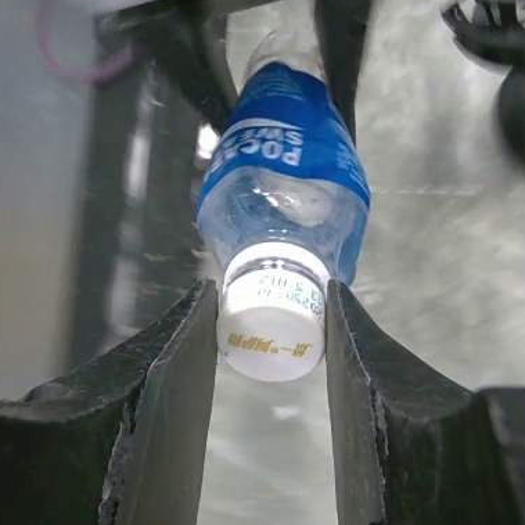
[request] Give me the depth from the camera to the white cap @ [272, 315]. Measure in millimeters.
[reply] 134 millimeters.
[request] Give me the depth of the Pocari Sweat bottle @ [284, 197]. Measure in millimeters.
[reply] 163 millimeters.
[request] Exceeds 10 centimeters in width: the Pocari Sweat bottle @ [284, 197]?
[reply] Nope.
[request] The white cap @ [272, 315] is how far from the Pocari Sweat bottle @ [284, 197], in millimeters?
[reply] 42 millimeters.
